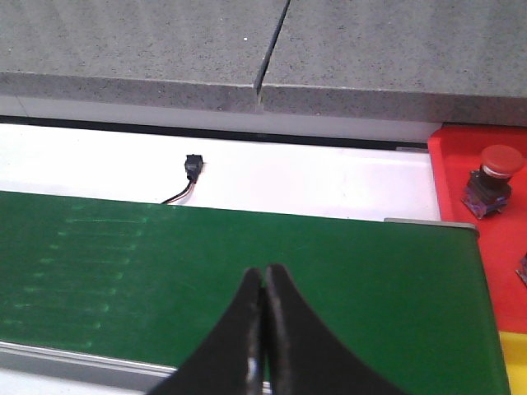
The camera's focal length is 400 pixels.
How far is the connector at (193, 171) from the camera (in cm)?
52.9
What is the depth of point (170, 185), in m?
0.51
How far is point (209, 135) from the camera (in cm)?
56.6
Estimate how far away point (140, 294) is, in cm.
32.9
